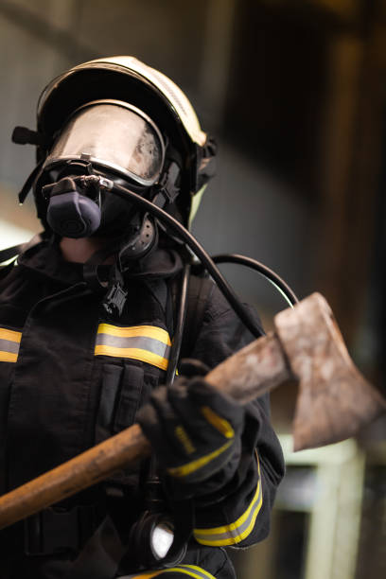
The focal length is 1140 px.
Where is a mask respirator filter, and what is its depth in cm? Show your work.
Position in the image: (72, 211)
Edges: (54, 185), (89, 236)
Size in pixels = sqrt((89 - 54)^2 + (236 - 185)^2) = 62 px
Physical size ≈ 9.9 cm
Distance = focal length * physical size / size in pixels = 1140 * 9.9 / 62 = 182.0 cm
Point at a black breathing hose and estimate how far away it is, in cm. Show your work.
Position in the image: (195, 250)
Edges: (108, 180), (263, 335)
Size in pixels = sqrt((263 - 108)^2 + (335 - 180)^2) = 219 px
Physical size ≈ 35.9 cm
Distance = focal length * physical size / size in pixels = 1140 * 35.9 / 219 = 186.9 cm
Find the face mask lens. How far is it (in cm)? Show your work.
Position in the image: (113, 141)
Edges: (63, 129), (164, 153)
Size in pixels = sqrt((164 - 63)^2 + (153 - 129)^2) = 104 px
Physical size ≈ 18.1 cm
Distance = focal length * physical size / size in pixels = 1140 * 18.1 / 104 = 198.4 cm
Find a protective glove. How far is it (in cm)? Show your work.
Position in the image: (194, 433)
Edges: (170, 386), (221, 485)
Size in pixels = sqrt((221 - 170)^2 + (485 - 386)^2) = 111 px
Physical size ≈ 15.1 cm
Distance = focal length * physical size / size in pixels = 1140 * 15.1 / 111 = 155.1 cm
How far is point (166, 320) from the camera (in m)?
1.925
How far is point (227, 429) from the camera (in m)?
1.530
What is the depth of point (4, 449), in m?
1.819
